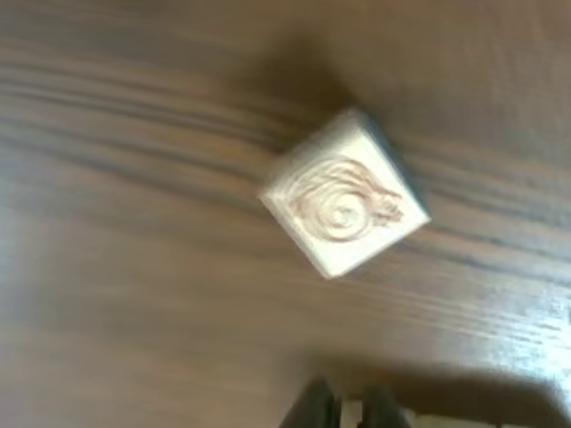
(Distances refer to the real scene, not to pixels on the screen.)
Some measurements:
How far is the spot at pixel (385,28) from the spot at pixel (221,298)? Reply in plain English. Measured point to point, the spot at pixel (385,28) and the spot at pixel (221,298) are 9.9 cm apart.
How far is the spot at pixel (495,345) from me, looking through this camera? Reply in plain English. Relative to the camera, the spot at pixel (495,345) sits at a depth of 18.4 cm.
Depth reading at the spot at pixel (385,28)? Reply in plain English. In this image, the depth of the spot at pixel (385,28) is roughly 15.4 cm.
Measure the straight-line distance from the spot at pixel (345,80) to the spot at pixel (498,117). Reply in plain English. In the real scene, the spot at pixel (345,80) and the spot at pixel (498,117) are separated by 4.6 cm, point to point.
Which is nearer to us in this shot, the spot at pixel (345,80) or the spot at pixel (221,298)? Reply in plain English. Of the spot at pixel (345,80) and the spot at pixel (221,298), nearest the camera position is the spot at pixel (345,80).
